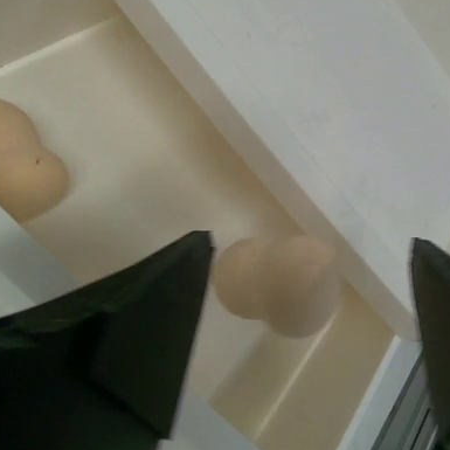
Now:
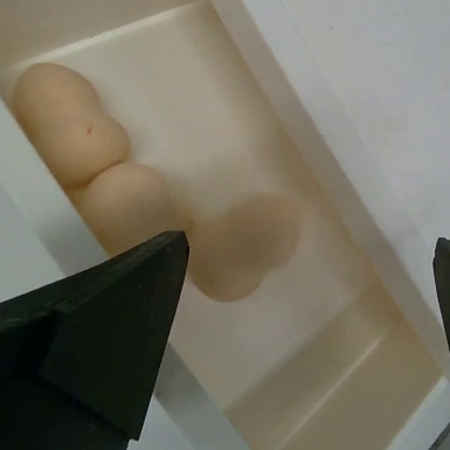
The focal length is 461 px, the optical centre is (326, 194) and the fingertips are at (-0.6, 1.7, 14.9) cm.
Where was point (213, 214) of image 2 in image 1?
[160, 221]
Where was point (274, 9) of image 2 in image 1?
[195, 25]
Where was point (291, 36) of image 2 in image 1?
[216, 48]
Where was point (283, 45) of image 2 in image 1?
[210, 57]
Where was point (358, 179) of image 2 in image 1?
[296, 170]
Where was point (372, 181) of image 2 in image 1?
[309, 170]
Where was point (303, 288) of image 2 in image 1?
[257, 279]
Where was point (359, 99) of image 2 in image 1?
[285, 99]
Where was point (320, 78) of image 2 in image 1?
[249, 85]
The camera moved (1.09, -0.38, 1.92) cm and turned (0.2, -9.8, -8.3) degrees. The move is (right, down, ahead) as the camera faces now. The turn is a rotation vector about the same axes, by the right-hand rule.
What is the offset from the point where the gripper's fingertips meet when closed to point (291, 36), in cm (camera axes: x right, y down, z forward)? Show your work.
In image 1: (216, 48)
Lens distortion: small
With the camera's turn undone = (216, 48) rotated by (-0.2, 9.8, 8.3) degrees = (318, 45)
Parallax in x = 318 - 291 = 27 px
Pixels from centre = 318 - 326 = -8 px
Depth = (focal length * move right - pixels from centre * move ahead) / parallax = (461 * 1.09 - (-8) * 1.92) / 27 = (502.49 - (-15.36)) / 27 = 517.85 / 27 = 19.2 cm
Right of the camera = (x - centre x) * depth / focal length = (291 - 326) * 19.2 / 461 = -1.5 cm
Down from the camera = (y - centre y) * depth / focal length = (36 - 194) * 19.2 / 461 = -6.6 cm
Offset = (right, down, depth) - fingertips = (-1.5, -6.6, 19.2) - (-0.6, 1.7, 14.9) = (-0.9, -8.3, 4.3) cm
Would closing now pinch that exact spot? no
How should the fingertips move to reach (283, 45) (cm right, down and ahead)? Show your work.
In image 1: (210, 57)
Lens distortion: small
With the camera's turn undone = (210, 57) rotated by (-0.2, 9.8, 8.3) degrees = (311, 53)
Parallax in x = 311 - 283 = 28 px
Pixels from centre = 311 - 326 = -15 px
Depth = (focal length * move right - pixels from centre * move ahead) / parallax = (461 * 1.09 - (-15) * 1.92) / 28 = (502.49 - (-28.8)) / 28 = 531.29 / 28 = 19.0 cm
Right of the camera = (x - centre x) * depth / focal length = (283 - 326) * 19.0 / 461 = -1.8 cm
Down from the camera = (y - centre y) * depth / focal length = (45 - 194) * 19.0 / 461 = -6.1 cm
Offset = (right, down, depth) - fingertips = (-1.8, -6.1, 19.0) - (-0.6, 1.7, 14.9) = (-1.2, -7.8, 4.1) cm
Would closing now pinch that exact spot? no
